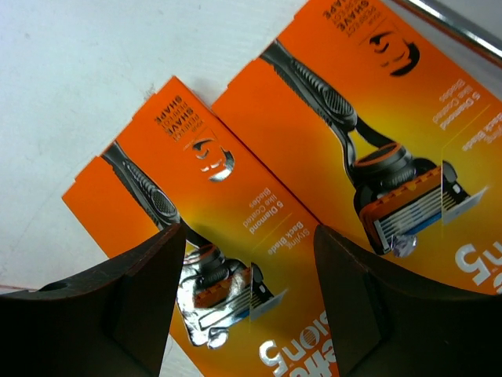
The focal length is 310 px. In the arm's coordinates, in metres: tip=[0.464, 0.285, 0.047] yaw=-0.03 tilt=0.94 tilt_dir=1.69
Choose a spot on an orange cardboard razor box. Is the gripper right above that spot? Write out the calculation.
Orange cardboard razor box: pixel (249, 316)
Where the gripper would land: (247, 225)
Offset right in the picture ~ 0.001 m
Offset up in the picture ~ -0.046 m
Picture right, in the arm's axes = (cos(yaw), sin(yaw)) = (cos(-0.03), sin(-0.03)) = (1.000, -0.030)
Picture up, in the arm's axes = (-sin(yaw), cos(yaw)) = (0.030, 1.000)
Move = offset right * picture right + offset up * picture up = 0.001 * (1.000, -0.030) + (-0.046) * (0.030, 1.000) = (0.000, -0.046) m
New position = tip + move = (0.464, 0.285) + (0.000, -0.046) = (0.464, 0.239) m
Length of the move = sqrt(0.000**2 + (-0.046)**2) = 0.046 m
Lined up (within 0.02 m)? 0.046 >= 0.02, so no
